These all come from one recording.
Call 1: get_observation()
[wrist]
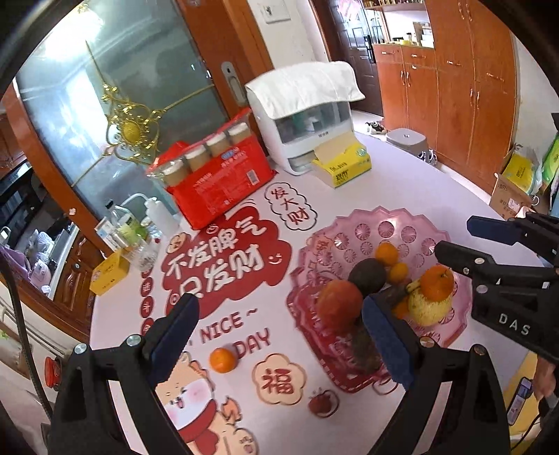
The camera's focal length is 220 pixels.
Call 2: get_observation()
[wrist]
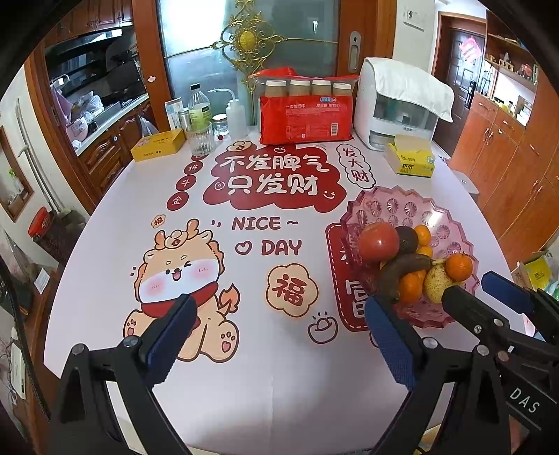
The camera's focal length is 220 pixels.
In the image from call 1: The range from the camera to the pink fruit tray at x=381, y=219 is 0.346 m.
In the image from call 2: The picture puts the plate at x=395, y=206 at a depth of 0.375 m.
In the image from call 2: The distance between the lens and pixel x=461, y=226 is 0.307 m.
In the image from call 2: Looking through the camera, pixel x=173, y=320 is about 0.086 m away.
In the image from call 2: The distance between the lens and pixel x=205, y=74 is 0.559 m.
